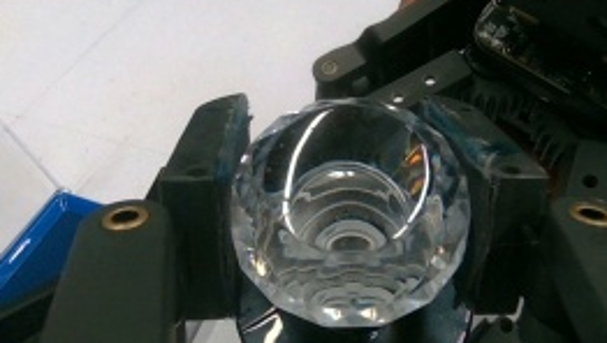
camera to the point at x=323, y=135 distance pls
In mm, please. Maybe 95mm.
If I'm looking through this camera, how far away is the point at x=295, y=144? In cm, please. It's 9.5cm away.
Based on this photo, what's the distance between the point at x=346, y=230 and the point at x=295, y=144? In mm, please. 19mm
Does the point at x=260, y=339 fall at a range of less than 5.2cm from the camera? No
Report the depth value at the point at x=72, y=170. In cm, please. About 28.0cm from the camera.
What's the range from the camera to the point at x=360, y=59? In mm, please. 155mm.
